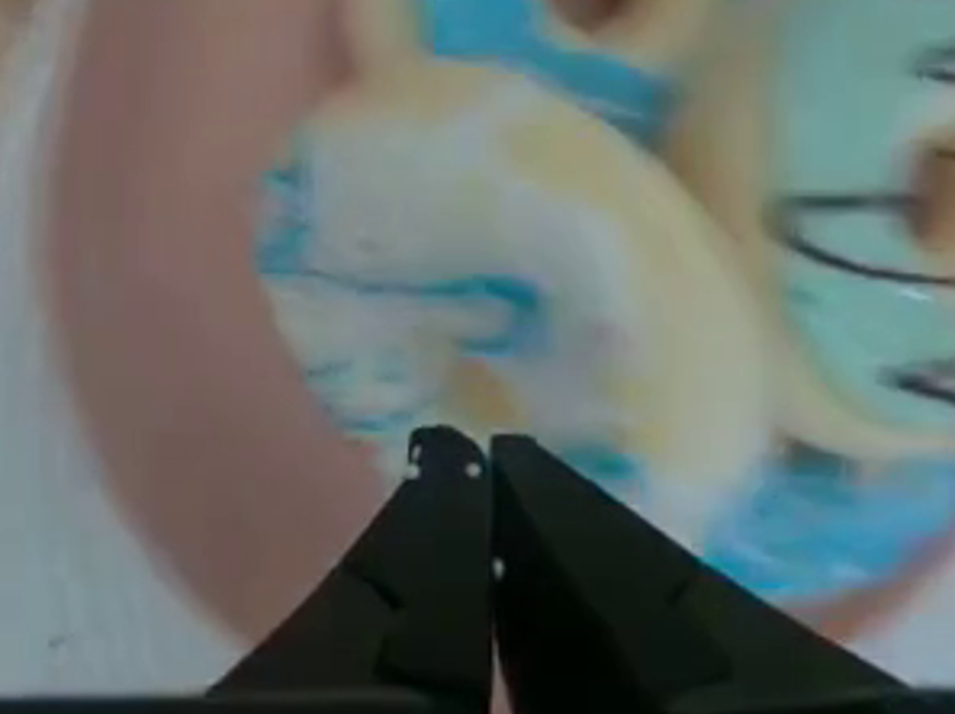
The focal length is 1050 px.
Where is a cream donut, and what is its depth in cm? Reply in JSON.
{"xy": [500, 274], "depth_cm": 12.5}
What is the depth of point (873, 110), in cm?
14.1
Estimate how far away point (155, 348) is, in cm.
17.9
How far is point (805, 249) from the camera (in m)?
0.14
